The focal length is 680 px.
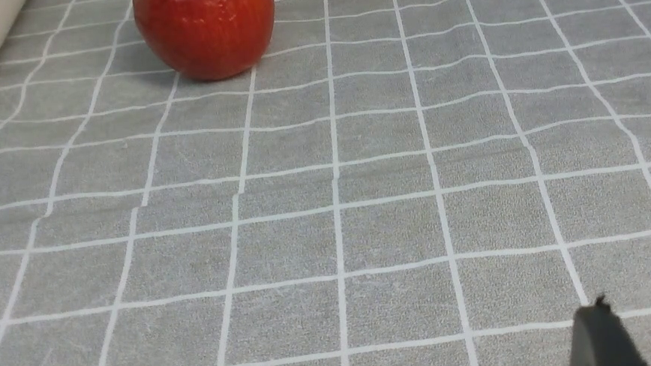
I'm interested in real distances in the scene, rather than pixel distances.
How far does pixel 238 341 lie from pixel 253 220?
2.69 inches

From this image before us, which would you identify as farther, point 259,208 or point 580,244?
point 259,208

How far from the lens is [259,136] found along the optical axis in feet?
1.243

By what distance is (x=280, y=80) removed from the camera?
1.377 feet

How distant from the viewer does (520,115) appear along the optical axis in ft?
1.162

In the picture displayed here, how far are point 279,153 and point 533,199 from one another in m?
0.136

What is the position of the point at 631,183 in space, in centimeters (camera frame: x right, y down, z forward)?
(14.0, 0.0, 30.3)

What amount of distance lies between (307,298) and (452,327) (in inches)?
2.47

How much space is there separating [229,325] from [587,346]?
208 mm

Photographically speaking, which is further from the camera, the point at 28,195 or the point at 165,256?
the point at 28,195

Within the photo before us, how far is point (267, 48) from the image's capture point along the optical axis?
0.451 metres

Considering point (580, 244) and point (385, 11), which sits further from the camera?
point (385, 11)

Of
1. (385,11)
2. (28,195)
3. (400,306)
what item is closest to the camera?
(400,306)

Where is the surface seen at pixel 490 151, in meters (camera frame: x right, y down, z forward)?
(0.083, -0.016, 0.336)

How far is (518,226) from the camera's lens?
0.969ft

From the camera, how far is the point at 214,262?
31.2cm

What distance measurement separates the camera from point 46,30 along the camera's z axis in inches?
20.43

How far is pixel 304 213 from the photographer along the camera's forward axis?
12.85 inches

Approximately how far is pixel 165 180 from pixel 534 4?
26.2 centimetres

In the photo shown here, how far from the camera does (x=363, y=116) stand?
37.8 centimetres

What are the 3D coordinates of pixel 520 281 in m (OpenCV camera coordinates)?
(0.080, 0.041, 0.274)

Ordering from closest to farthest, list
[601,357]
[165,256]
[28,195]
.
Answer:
1. [601,357]
2. [165,256]
3. [28,195]

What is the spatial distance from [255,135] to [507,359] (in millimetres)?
193
